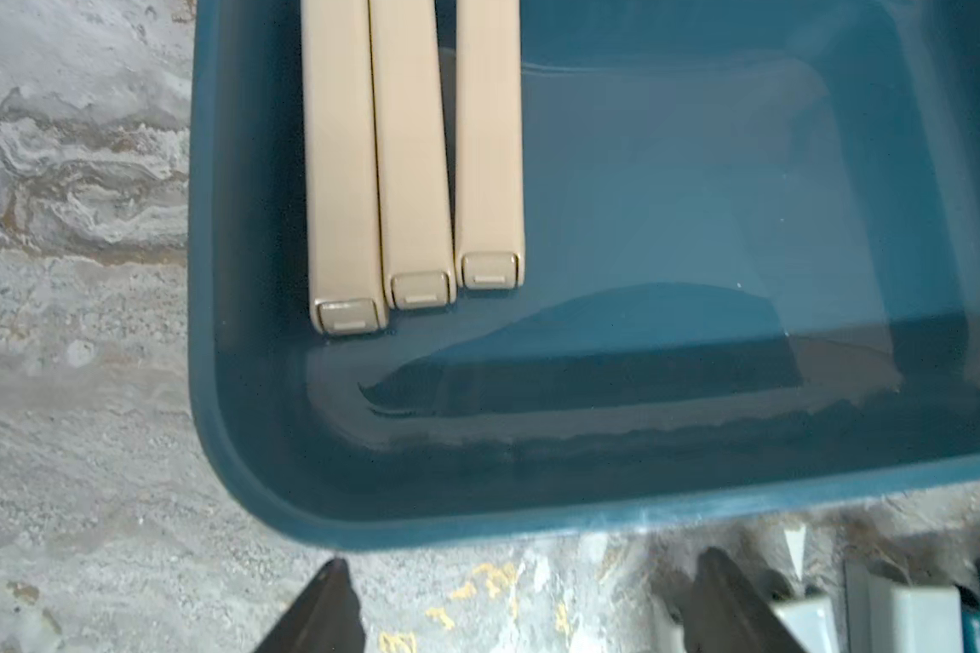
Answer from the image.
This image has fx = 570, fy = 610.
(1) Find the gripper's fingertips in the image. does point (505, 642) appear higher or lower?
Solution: lower
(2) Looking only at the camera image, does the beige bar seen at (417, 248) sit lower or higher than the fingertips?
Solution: higher
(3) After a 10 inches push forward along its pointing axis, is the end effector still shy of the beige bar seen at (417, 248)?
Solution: no
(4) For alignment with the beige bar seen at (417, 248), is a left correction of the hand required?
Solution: yes
